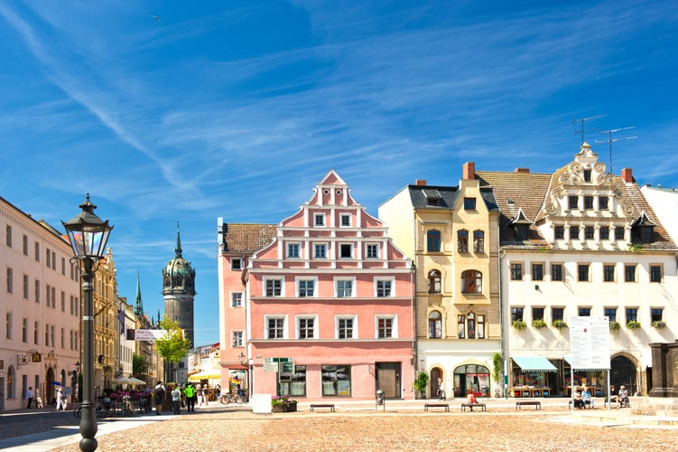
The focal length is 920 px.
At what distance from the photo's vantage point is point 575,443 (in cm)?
2425

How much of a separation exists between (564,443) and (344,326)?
3970 centimetres

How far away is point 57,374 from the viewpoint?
228 ft

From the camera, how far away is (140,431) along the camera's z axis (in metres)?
32.8

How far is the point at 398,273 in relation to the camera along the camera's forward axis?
64.2m

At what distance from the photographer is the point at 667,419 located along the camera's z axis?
104 feet

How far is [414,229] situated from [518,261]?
7873mm

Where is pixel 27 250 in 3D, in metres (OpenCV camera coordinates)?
(-21.21, 1.69, 62.47)

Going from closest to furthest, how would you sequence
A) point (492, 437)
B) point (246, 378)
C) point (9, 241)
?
point (492, 437) → point (9, 241) → point (246, 378)

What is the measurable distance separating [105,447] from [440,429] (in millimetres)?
11196

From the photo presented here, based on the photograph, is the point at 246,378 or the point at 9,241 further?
the point at 246,378

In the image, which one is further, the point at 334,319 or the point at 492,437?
the point at 334,319

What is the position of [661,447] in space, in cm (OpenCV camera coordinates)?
(798, 547, 2272)

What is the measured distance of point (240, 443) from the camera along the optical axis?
25859mm

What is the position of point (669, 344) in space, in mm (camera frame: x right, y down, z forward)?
(12518, 4498, 34750)

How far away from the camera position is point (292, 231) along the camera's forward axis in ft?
209

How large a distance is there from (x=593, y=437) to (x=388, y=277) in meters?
38.0

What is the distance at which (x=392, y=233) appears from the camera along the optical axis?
7138 centimetres

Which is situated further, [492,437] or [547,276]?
[547,276]

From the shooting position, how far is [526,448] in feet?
74.6

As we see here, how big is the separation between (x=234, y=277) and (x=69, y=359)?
1535 cm

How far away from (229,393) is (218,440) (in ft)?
136

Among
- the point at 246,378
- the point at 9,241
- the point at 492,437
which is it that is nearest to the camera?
the point at 492,437
